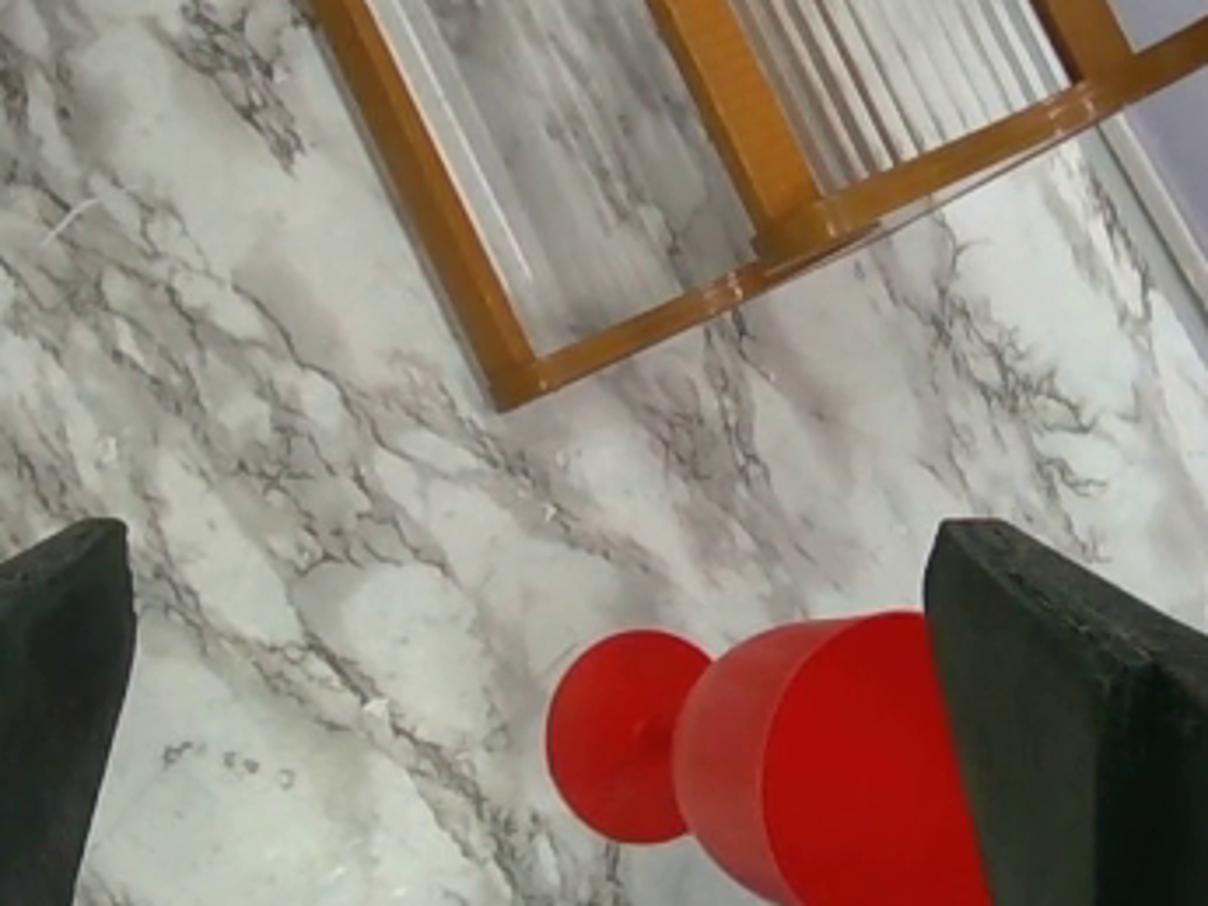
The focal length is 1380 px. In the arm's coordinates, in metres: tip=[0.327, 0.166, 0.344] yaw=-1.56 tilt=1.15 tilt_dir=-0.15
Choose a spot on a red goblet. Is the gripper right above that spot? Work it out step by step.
Red goblet: pixel (821, 771)
Going straight down, the gripper lands at: (209, 655)
Gap right in the image: about 0.128 m
Gap up in the image: about -0.032 m
Image right, in the arm's axes = (cos(yaw), sin(yaw)) = (cos(-1.56), sin(-1.56)) = (0.011, -1.000)
Image up, in the arm's axes = (-sin(yaw), cos(yaw)) = (1.000, 0.011)
Move = gap right * image right + gap up * image up = 0.128 * (0.011, -1.000) + (-0.032) * (1.000, 0.011) = (-0.031, -0.128) m
Goal = tip + move = (0.327, 0.166) + (-0.031, -0.128) = (0.296, 0.038) m
Length of the move = sqrt((-0.031)^2 + (-0.128)^2) = 0.132 m
Lined up (within 0.02 m)? 0.132 >= 0.02, so no
